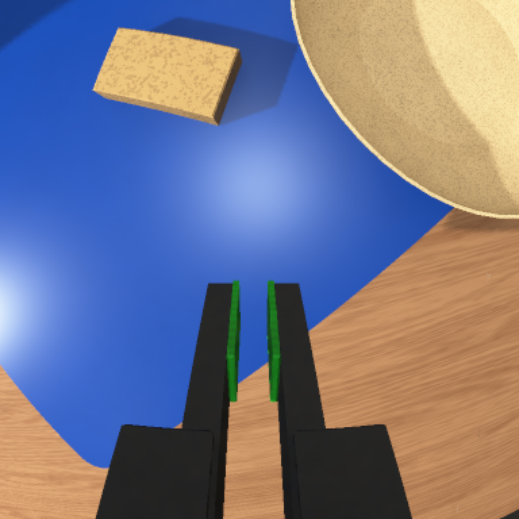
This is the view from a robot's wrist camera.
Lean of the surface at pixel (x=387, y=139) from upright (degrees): 46°
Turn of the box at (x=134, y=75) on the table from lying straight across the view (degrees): 18°
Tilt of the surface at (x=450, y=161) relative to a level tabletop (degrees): 38°
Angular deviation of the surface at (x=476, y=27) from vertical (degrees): 90°
